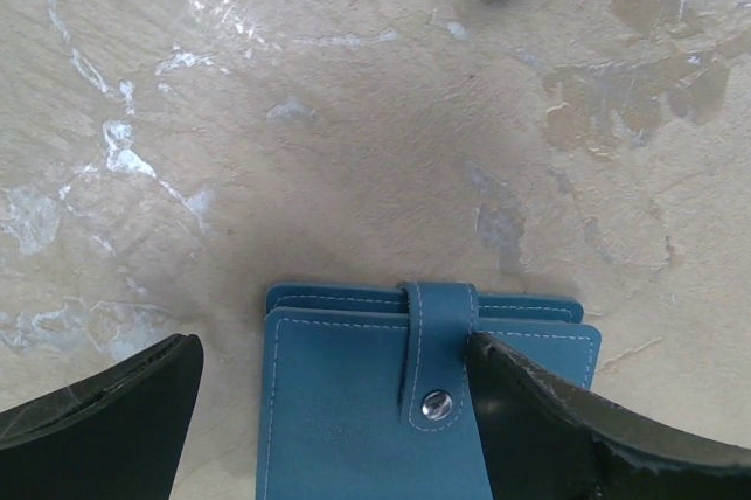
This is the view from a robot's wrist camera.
<question>Robot, is the stitched slate-blue bifold card holder at (369, 443) under 0.02 metres from your finger tips?
(A) Yes (B) No</question>
<answer>B</answer>
